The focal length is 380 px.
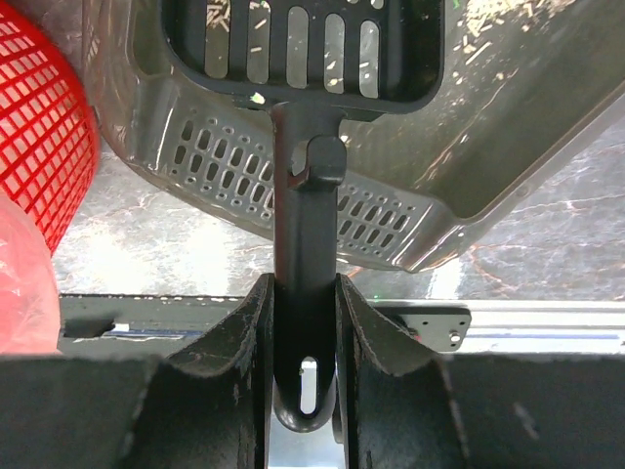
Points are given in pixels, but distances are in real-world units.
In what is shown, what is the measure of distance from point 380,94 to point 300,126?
4.4 centimetres

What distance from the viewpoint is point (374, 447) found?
69 mm

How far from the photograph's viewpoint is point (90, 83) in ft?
0.633

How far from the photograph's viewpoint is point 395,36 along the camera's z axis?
0.509ft

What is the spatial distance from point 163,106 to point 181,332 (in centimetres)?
31.0

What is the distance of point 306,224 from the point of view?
0.129 m

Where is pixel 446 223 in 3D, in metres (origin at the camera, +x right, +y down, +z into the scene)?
(0.085, -0.007, 0.239)

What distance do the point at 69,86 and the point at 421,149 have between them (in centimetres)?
24.5

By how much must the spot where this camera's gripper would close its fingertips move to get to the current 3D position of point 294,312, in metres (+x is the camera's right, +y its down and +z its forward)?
(-0.003, 0.008, -0.018)

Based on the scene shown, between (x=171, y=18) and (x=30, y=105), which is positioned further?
(x=30, y=105)

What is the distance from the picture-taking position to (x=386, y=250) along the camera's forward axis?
0.847 feet

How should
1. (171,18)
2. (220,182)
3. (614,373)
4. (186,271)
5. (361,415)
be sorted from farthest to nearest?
(186,271), (220,182), (171,18), (361,415), (614,373)

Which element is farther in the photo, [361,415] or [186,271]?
[186,271]

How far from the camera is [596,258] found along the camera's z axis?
36.2 cm

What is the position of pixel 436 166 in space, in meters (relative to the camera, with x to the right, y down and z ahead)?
(0.097, -0.053, 0.296)

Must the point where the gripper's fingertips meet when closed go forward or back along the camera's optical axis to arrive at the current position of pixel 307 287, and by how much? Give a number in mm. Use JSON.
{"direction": "back", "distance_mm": 19}

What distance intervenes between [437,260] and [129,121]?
0.201 m

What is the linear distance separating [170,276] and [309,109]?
30.5cm

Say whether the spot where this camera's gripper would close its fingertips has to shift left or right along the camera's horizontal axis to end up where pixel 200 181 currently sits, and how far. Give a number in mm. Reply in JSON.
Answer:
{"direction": "left", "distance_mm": 63}

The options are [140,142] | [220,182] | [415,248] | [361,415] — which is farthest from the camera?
[415,248]

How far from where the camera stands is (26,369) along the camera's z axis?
0.033 meters

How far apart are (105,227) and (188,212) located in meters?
0.081

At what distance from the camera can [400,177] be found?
0.995ft

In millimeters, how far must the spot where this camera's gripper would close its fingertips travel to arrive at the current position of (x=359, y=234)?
109

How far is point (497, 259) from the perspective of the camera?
0.365m

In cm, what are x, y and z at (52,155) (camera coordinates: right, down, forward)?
(-14.6, -4.5, 21.4)

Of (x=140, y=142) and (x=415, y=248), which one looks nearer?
(x=140, y=142)
